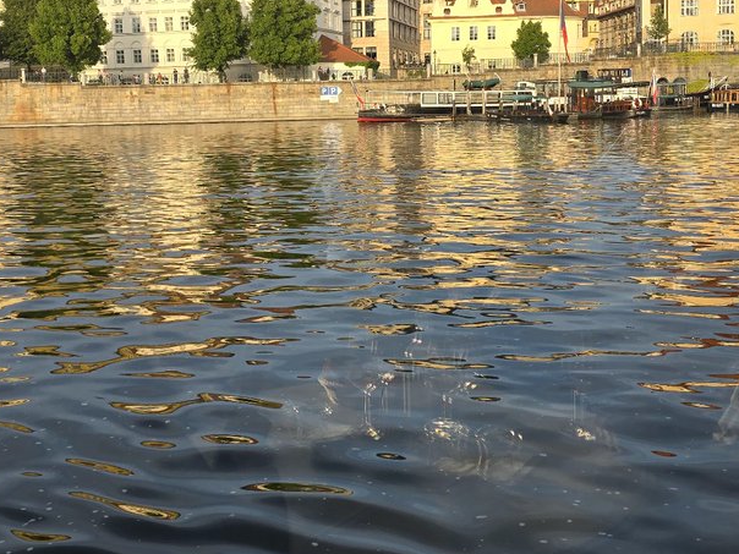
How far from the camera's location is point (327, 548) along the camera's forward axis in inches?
268

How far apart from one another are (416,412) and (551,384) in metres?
1.47

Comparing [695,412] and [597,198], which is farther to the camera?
[597,198]

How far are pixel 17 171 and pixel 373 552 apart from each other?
35548 mm

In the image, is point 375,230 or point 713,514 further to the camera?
point 375,230

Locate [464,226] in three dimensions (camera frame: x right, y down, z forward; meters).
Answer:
(1.97, -1.05, 21.61)

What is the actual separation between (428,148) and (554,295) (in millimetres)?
34594

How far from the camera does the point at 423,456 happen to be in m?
8.37

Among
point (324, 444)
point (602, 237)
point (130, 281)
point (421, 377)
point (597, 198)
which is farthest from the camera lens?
point (597, 198)

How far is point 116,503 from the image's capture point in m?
7.62

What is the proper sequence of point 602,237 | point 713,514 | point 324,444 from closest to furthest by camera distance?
point 713,514 < point 324,444 < point 602,237

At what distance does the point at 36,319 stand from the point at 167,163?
29.5 meters

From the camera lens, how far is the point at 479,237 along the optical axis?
19940mm

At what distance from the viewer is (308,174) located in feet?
116

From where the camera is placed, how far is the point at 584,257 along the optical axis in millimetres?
17191

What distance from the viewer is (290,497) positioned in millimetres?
7655

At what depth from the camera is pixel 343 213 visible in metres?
24.3

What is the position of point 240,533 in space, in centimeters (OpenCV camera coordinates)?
(-85, 168, 705)

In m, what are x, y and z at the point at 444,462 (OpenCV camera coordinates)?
(0.59, 1.43, 8.24)

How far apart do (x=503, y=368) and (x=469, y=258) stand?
702cm

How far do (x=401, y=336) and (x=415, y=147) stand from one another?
37.9 metres

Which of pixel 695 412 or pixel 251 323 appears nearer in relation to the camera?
pixel 695 412

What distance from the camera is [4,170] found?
40.0 m
